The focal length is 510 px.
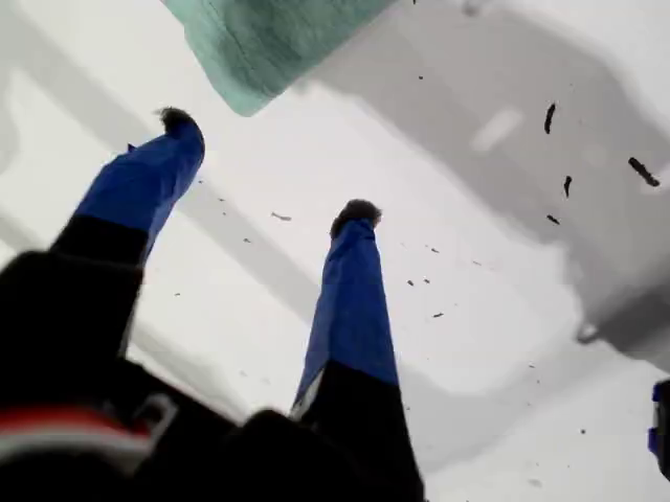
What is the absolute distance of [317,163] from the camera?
0.223 meters

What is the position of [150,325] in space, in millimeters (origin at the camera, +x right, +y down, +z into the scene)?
(-129, 53, 366)

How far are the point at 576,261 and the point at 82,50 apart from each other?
0.224 metres

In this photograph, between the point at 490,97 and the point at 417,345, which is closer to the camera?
the point at 490,97

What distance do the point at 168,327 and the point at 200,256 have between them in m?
0.092

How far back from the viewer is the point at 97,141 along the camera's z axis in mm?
256

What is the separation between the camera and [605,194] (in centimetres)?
18.6

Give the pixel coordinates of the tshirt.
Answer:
(262, 42)

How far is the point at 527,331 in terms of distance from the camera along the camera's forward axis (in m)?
0.244

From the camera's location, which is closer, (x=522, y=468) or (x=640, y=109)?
(x=640, y=109)

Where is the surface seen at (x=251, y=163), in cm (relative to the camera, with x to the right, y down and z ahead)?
(-3.7, -4.0, 23.5)

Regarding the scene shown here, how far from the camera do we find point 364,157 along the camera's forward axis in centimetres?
21.2

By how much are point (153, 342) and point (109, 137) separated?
0.592 ft

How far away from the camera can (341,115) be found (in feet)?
0.665

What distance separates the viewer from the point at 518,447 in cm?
30.8

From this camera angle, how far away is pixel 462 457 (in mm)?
337

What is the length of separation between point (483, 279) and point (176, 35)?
16.5 centimetres

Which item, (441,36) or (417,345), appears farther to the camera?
(417,345)
